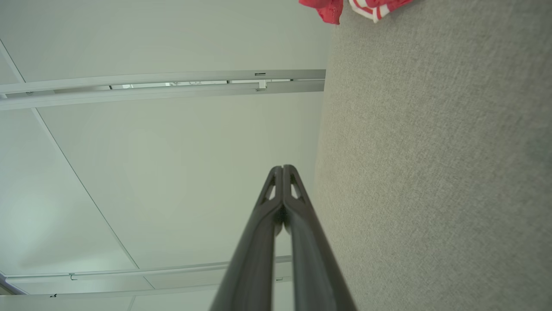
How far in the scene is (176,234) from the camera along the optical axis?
1.04 meters

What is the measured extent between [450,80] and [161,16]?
72.5 centimetres

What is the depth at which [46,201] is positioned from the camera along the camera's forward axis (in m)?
0.86

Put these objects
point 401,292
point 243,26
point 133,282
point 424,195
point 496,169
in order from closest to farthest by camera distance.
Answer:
point 496,169, point 424,195, point 401,292, point 243,26, point 133,282

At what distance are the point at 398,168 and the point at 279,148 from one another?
26.07 inches

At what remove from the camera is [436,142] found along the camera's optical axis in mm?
153

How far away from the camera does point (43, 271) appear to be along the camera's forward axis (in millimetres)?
1102

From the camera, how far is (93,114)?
2.314 feet

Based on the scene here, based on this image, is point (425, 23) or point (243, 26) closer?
point (425, 23)

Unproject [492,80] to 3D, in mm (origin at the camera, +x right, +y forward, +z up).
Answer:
(122, 113, 42)

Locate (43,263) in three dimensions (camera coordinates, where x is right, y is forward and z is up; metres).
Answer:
(-1.236, 1.064, -0.582)

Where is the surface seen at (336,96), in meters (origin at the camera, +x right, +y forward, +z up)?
(0.098, 0.339, 0.093)

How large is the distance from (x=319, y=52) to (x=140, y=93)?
59.8cm

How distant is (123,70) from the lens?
66.1 centimetres

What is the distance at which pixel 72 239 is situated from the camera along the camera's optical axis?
98.9cm

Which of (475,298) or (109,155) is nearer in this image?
(475,298)

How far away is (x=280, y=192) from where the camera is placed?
0.288 feet

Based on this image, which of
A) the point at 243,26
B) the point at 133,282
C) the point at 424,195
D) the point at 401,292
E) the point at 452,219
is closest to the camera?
the point at 452,219

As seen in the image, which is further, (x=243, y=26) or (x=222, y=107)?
(x=222, y=107)

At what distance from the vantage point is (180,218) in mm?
985

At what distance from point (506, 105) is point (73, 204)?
127.3cm

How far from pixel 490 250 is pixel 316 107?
690 mm

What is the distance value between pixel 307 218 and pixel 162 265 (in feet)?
4.52
